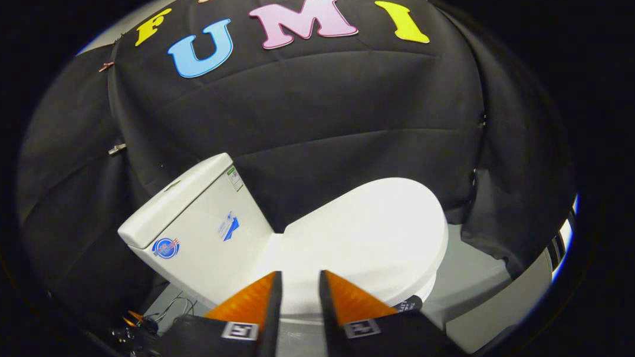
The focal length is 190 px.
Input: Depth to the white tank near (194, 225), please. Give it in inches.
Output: The white tank near (194, 225) sits about 13.0 inches away.
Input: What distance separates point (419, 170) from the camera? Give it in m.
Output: Close to 0.795 metres.
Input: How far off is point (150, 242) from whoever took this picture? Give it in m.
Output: Estimated at 0.214 metres.
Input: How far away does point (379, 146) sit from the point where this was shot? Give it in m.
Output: Somewhere near 0.749 metres.
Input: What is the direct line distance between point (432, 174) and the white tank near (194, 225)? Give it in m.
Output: They're about 0.961 metres apart.
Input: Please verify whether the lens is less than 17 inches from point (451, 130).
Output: no
